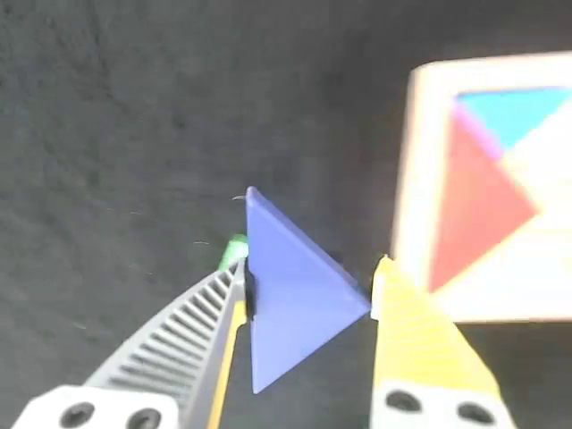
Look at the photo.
At what distance from the camera does the spot at (438,360) appear?

about 8.8 centimeters

The spot at (502,391) is how far from the camera?

about 23.3 centimeters

distance camera the dark blue triangle located at (294,296)

about 12.2 centimeters

Can you see whether the spot at (67,282) or the spot at (66,122) is farther from the camera?

the spot at (67,282)

the depth at the tray located at (410,179)?

about 17.9 centimeters

Give the depth of the spot at (109,264) relative to the camera.

about 20.2 centimeters

depth of the spot at (69,255)

about 20.0 centimeters

